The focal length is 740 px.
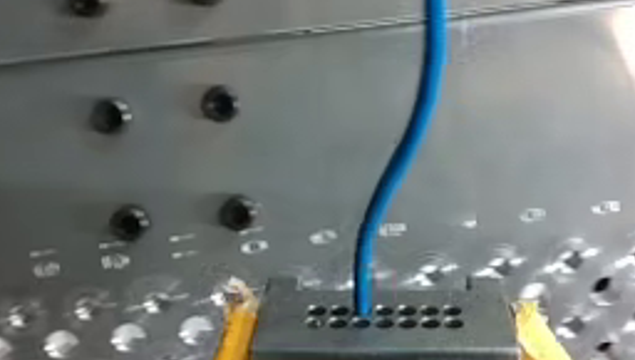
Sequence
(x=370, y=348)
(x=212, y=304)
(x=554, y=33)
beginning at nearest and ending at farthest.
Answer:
(x=370, y=348), (x=554, y=33), (x=212, y=304)

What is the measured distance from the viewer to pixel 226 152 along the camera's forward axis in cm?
20.9

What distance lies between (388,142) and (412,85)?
17 mm

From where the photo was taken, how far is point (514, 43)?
0.649 feet

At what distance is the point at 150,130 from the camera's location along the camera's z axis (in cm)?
21.0

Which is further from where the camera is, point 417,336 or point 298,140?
point 298,140

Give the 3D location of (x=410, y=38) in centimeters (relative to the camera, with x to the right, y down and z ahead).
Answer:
(2.5, -3.8, 20.0)

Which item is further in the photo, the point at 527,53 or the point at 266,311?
the point at 527,53

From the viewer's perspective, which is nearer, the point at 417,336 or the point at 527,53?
the point at 417,336

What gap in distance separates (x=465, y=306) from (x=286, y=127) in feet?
0.312

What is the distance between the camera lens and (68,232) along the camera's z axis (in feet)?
0.713

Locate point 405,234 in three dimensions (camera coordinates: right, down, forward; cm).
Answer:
(2.5, 1.5, 21.0)

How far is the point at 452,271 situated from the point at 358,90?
0.058m

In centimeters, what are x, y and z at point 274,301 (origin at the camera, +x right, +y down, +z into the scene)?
(-0.8, 2.1, 13.1)

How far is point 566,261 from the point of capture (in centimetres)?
21.0

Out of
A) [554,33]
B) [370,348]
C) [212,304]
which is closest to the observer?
[370,348]

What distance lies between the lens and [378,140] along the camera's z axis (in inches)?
8.10

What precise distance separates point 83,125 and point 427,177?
9.6 centimetres

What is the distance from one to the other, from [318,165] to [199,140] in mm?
33

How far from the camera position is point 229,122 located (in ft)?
0.681

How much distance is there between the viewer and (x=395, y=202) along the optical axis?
0.685ft

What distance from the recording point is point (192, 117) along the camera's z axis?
0.684 ft
